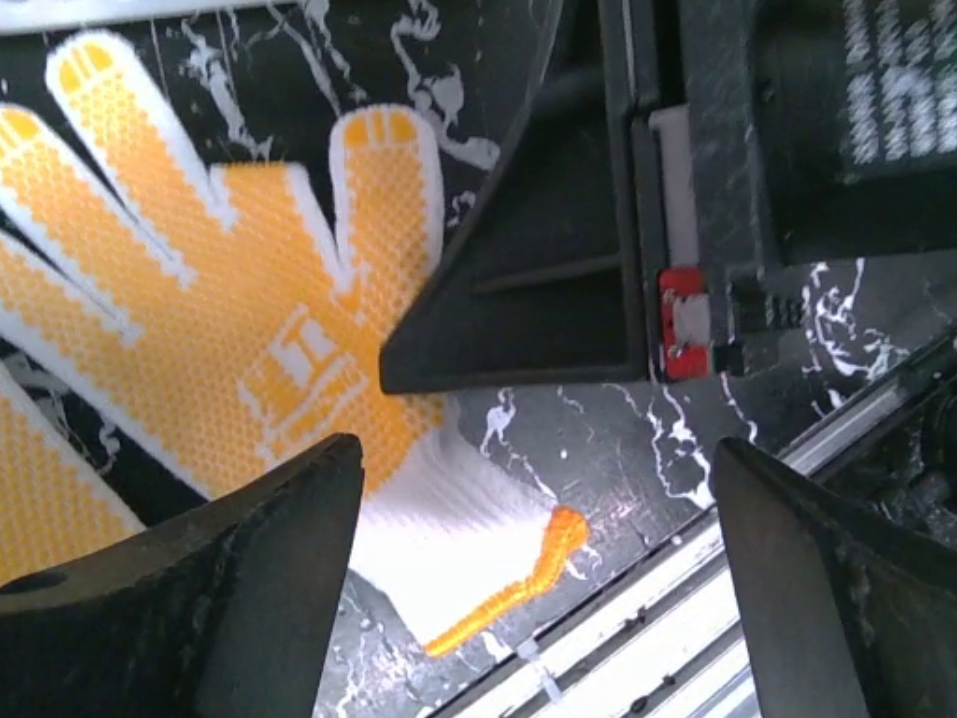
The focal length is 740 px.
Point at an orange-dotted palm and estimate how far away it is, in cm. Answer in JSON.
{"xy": [200, 303], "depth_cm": 24.1}
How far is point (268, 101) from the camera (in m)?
0.264
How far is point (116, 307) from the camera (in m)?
0.235
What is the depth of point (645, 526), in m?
0.301
